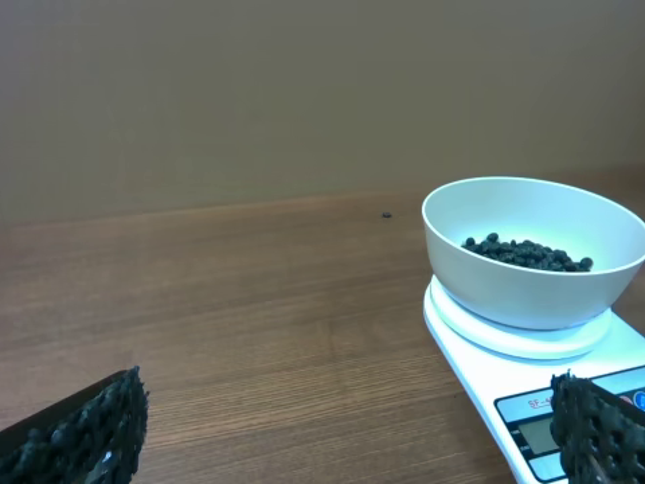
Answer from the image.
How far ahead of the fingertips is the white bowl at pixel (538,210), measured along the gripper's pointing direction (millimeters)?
approx. 301 mm
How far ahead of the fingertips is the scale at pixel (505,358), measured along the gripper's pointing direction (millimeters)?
approx. 171 mm
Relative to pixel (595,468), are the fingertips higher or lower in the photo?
higher
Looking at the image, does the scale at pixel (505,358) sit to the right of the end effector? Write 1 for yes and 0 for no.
1
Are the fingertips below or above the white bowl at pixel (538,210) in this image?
below
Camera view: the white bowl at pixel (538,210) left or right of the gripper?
right
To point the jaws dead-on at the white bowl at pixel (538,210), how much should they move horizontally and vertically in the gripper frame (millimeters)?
165 mm to the right, 77 mm down
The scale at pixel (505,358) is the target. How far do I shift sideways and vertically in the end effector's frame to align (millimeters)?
105 mm to the right, 137 mm down
